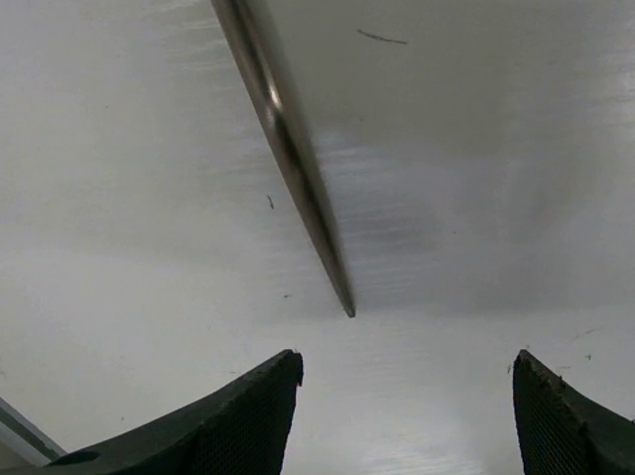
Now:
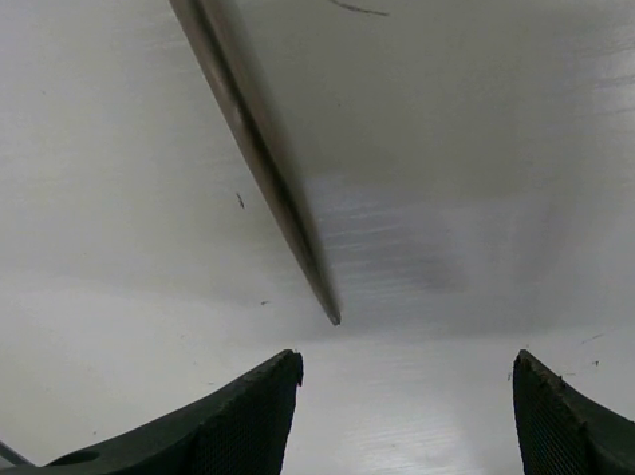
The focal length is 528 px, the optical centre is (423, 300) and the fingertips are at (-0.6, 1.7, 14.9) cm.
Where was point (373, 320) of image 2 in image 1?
[383, 312]
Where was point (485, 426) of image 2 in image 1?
[484, 417]
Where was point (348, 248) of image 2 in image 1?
[365, 246]
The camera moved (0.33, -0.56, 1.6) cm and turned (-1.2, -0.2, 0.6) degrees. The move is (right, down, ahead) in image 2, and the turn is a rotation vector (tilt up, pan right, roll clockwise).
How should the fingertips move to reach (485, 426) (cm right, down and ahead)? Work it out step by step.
In image 1: (484, 417)
Lens distortion: small
Corrected for the turn = (484, 417) rotated by (1.2, 0.2, -0.6) degrees = (487, 405)
Disparity in y = 405 - 426 = -21 px
Pixels from centre = 405 - 300 = 105 px
Depth = (focal length * move down - pixels from centre * move ahead) / disparity = (528 * (-0.56) - 105 * 1.6) / (-21) = (-295.68 - 168) / (-21) = -463.68 / (-21) = 22.1 cm
Right of the camera = (x - centre x) * depth / focal length = (485 - 423) * 22.1 / 528 = 2.6 cm
Down from the camera = (y - centre y) * depth / focal length = (426 - 300) * 22.1 / 528 = 5.3 cm
From the fingertips = (right, down, depth) - fingertips = (2.6, 5.3, 22.1) - (-0.6, 1.7, 14.9) = (3.2, 3.6, 7.2) cm
Between the fingers? no
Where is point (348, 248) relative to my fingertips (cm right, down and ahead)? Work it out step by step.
In image 1: (365, 246)
Lens distortion: small
Corrected for the turn = (365, 246) rotated by (1.2, 0.2, -0.6) degrees = (366, 235)
Disparity in x = 366 - 348 = 18 px
Pixels from centre = 366 - 423 = -57 px
Depth = (focal length * move right - pixels from centre * move ahead) / disparity = (528 * 0.33 - (-57) * 1.6) / 18 = (174.24 - (-91.2)) / 18 = 265.44 / 18 = 14.7 cm
Right of the camera = (x - centre x) * depth / focal length = (348 - 423) * 14.7 / 528 = -2.1 cm
Down from the camera = (y - centre y) * depth / focal length = (248 - 300) * 14.7 / 528 = -1.4 cm
From the fingertips = (right, down, depth) - fingertips = (-2.1, -1.4, 14.7) - (-0.6, 1.7, 14.9) = (-1.5, -3.1, -0.2) cm
Between the fingers? no
